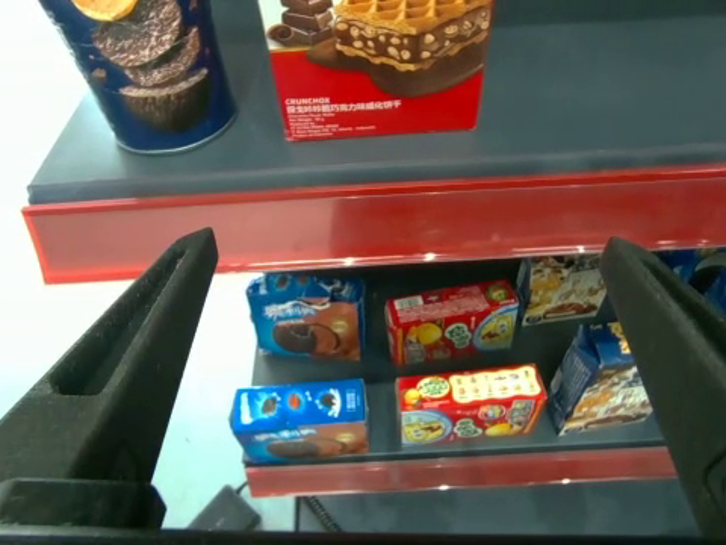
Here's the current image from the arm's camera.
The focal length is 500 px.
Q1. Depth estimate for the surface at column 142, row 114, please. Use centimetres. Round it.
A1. 24 centimetres.

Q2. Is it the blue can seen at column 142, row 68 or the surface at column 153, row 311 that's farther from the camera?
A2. The blue can seen at column 142, row 68, by depth.

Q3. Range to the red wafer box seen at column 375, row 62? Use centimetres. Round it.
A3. Maybe 22 centimetres.

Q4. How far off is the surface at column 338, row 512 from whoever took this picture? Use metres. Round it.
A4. I'd estimate 0.90 metres.

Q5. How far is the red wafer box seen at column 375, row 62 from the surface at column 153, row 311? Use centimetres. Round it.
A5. Roughly 17 centimetres.

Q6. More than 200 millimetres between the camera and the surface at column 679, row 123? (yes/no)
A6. yes

